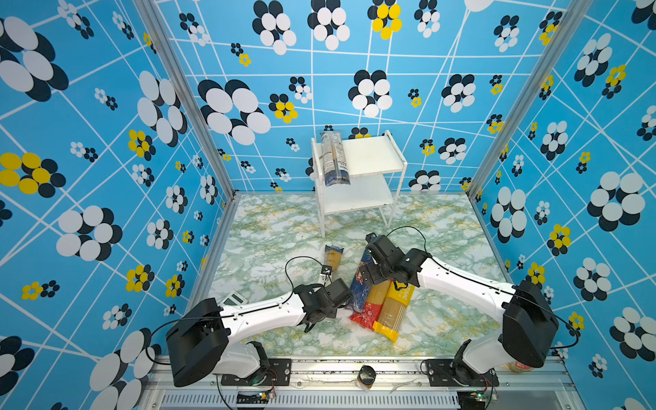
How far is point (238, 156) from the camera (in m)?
1.111
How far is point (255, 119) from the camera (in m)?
0.980
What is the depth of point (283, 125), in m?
1.022
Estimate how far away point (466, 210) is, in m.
1.154
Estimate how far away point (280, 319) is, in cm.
52.5
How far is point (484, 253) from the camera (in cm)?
102.9
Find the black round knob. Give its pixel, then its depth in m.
(366, 374), 0.657 m
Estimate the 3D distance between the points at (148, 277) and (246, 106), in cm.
65.9
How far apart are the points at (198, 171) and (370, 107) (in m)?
0.715
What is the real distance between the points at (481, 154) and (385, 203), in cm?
50.6
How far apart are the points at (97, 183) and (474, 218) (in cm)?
130.5
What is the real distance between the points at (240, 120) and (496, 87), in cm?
93.9
